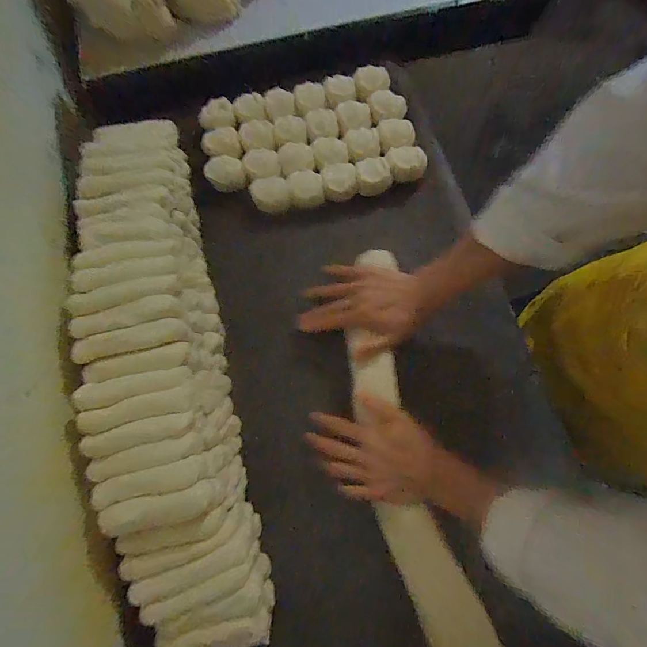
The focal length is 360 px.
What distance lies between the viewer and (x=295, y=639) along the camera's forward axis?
1.726 feet

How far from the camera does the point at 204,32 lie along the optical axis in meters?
0.621

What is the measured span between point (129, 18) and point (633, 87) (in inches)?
27.67

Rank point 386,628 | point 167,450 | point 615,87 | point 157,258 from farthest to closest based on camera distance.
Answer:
1. point 386,628
2. point 157,258
3. point 167,450
4. point 615,87

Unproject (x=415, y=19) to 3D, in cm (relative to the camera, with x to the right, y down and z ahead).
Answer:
(16.7, -55.4, 66.2)

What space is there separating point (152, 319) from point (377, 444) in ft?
1.003

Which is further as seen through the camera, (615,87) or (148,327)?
(148,327)

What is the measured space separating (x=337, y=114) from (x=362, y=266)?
0.911ft

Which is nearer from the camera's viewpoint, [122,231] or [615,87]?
[615,87]

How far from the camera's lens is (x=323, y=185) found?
1.853 ft

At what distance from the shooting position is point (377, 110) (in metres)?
0.601

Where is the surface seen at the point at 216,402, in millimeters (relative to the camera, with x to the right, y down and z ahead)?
(-141, 103, 476)

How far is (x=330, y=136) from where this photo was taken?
23.33 inches

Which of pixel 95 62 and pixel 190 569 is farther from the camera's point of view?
pixel 95 62

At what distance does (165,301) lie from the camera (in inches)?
16.07

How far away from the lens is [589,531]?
326mm

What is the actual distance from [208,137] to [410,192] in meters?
0.347

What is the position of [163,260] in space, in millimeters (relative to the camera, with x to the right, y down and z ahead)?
(-182, -72, 415)

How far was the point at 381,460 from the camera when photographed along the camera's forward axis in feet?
1.481

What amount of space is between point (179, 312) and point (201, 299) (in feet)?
0.243

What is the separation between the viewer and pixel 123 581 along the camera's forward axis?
1.273ft

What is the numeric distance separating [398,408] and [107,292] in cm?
37.4

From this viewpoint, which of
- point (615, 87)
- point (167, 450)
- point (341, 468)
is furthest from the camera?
point (341, 468)
